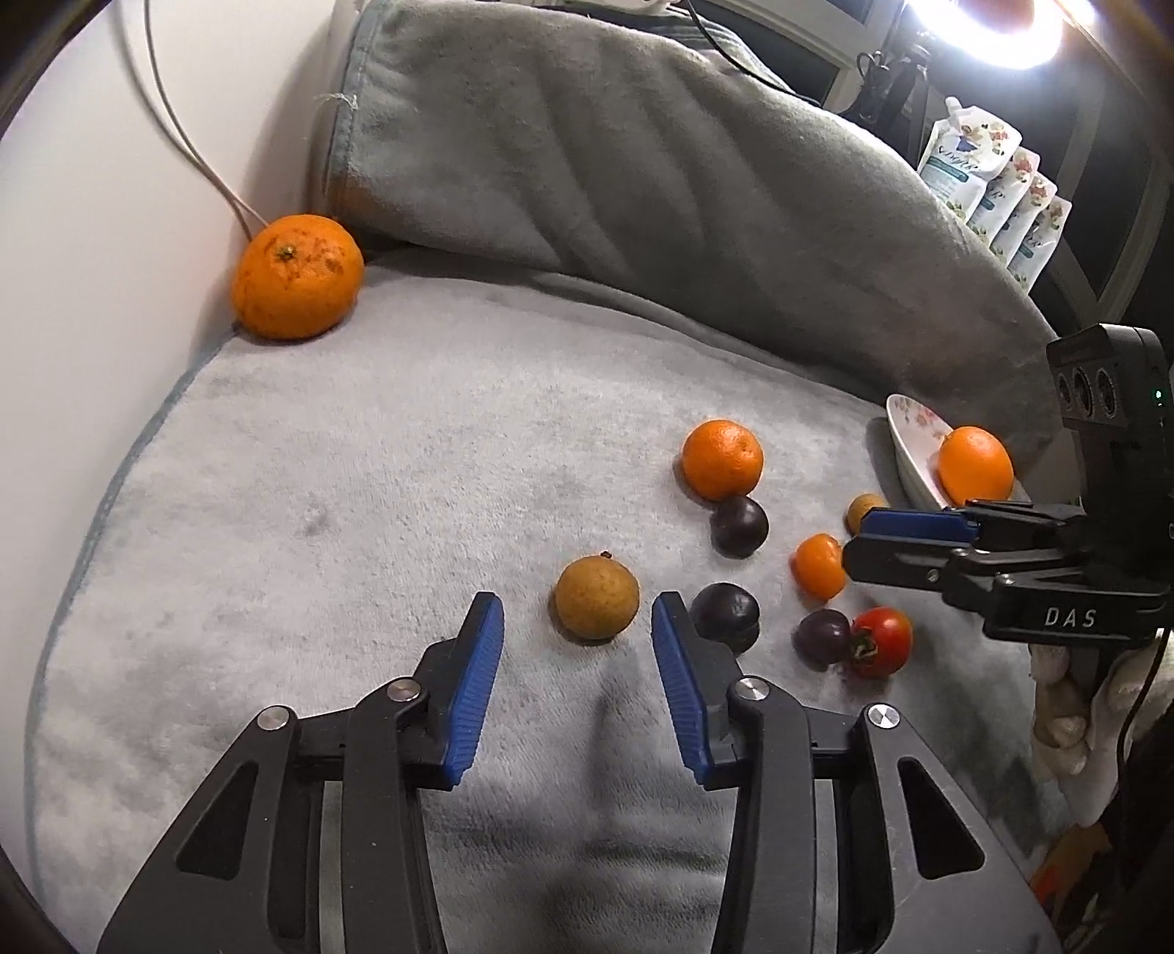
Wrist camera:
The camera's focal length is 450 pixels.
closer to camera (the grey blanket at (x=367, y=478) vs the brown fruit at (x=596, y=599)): brown fruit
